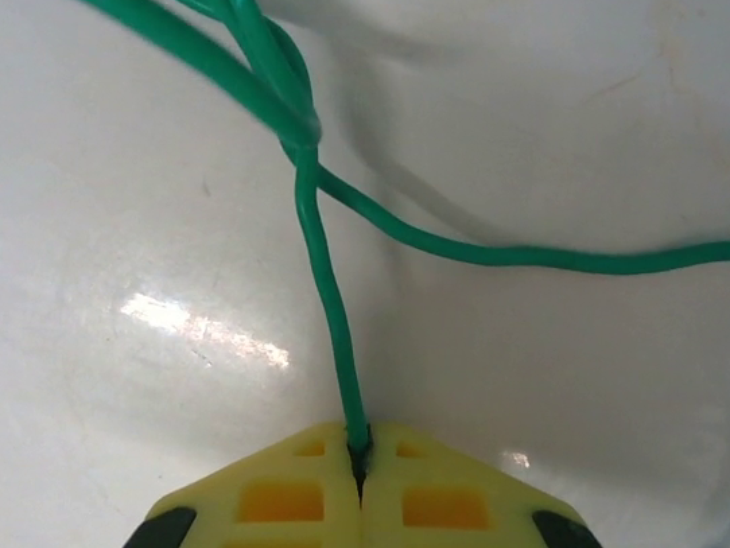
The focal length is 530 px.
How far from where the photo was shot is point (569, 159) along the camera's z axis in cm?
8.0

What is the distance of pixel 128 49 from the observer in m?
0.083

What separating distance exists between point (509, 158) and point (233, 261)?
48 mm

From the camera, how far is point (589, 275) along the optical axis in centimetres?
8.4

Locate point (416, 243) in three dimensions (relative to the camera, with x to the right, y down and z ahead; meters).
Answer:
(0.008, -0.005, 0.084)

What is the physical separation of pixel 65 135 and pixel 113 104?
0.011m

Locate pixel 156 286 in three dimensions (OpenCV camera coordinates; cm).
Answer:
(-3.7, 0.2, 9.4)

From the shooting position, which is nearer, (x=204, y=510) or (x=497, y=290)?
(x=204, y=510)

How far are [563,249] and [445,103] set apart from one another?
0.029m

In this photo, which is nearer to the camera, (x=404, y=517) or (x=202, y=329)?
(x=404, y=517)

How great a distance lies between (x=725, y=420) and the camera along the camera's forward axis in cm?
8.7

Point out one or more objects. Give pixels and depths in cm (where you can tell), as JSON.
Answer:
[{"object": "twisted knot", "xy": [288, 121], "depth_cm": 7.0}, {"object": "green cable", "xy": [327, 303]}]

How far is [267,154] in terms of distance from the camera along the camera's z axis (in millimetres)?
85

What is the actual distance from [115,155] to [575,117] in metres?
0.074

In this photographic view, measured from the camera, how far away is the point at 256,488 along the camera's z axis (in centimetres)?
7.2

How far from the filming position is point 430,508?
0.241 ft

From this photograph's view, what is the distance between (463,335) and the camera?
0.292ft
